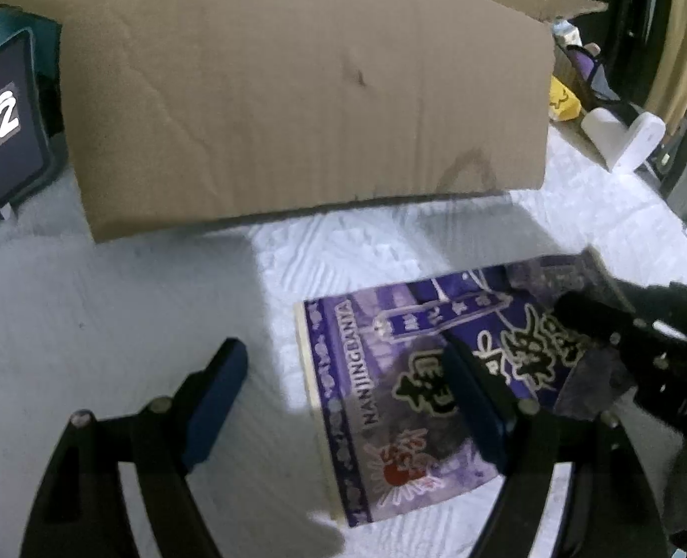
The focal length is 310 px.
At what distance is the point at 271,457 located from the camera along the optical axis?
9.2 centimetres

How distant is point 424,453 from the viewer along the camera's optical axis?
0.306ft

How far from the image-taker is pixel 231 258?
0.141 metres

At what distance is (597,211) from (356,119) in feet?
0.702

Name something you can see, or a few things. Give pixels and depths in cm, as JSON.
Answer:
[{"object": "open cardboard box", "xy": [296, 103], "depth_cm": 11.2}, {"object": "purple snack bag", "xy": [395, 392], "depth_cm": 10.7}]

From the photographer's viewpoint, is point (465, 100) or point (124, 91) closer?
point (124, 91)

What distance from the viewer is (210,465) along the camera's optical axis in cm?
8.8

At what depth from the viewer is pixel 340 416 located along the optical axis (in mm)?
102

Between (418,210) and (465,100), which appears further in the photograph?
(418,210)

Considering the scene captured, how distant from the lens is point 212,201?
4.78 inches

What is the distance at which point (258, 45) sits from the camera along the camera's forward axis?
9.2 cm

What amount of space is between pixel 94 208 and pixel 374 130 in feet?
0.442

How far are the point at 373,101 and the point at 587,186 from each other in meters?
0.227

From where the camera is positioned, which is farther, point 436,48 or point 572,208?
point 572,208

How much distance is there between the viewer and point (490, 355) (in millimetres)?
116

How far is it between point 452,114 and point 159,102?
0.451 feet

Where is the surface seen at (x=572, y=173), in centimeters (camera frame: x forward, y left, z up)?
(21.5, -21.6, 9.6)

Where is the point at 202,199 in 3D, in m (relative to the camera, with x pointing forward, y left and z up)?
(0.120, 0.061, 0.034)
